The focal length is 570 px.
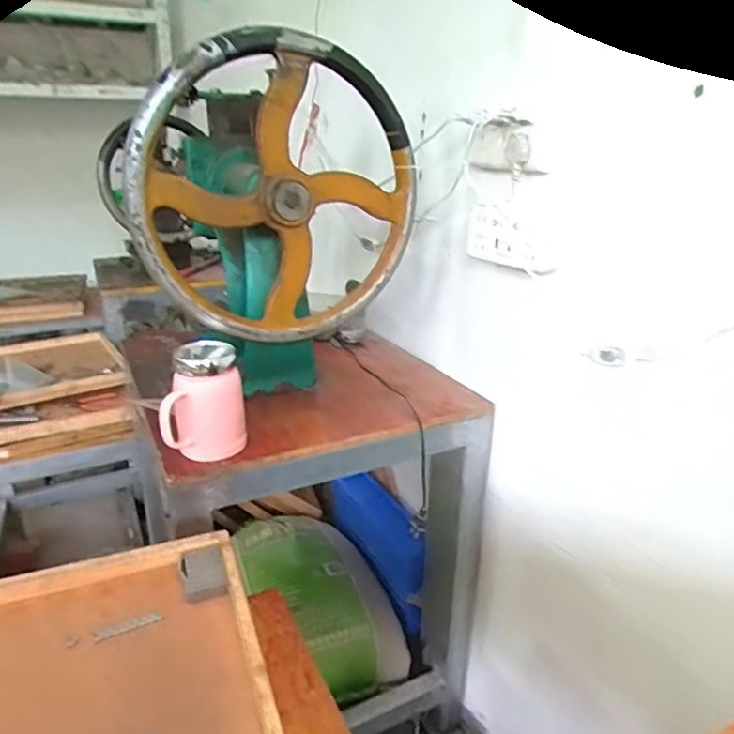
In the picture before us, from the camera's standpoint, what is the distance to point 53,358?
1504 mm

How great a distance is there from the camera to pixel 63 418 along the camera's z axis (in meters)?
1.244

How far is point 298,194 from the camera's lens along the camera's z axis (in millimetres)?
753

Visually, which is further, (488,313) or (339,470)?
(488,313)

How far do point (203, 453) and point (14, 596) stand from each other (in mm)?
250

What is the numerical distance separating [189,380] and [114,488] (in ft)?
4.306

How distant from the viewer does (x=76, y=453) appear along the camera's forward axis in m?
1.233

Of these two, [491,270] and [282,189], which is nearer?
[282,189]

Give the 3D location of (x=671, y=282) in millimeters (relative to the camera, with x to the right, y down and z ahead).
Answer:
(351, -97, 657)

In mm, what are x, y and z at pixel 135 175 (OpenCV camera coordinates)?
(-273, -226, 673)

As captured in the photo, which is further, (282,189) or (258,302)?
(258,302)

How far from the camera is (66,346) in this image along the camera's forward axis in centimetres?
157.8

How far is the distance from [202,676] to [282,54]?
2.235ft

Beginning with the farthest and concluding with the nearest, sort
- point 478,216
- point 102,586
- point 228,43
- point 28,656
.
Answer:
1. point 478,216
2. point 228,43
3. point 102,586
4. point 28,656

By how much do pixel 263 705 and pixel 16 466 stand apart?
969 millimetres

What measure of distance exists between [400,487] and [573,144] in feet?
2.585

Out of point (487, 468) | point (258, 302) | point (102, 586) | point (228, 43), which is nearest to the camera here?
point (102, 586)

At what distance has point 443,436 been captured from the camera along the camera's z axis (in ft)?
2.865

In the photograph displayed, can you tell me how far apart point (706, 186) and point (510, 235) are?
0.232 m

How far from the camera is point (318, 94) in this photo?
52.25 inches

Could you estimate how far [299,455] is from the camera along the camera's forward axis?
77.1 centimetres

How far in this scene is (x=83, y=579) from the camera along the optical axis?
1.901 feet

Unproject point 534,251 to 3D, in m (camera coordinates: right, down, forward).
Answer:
(0.224, -0.155, 0.764)
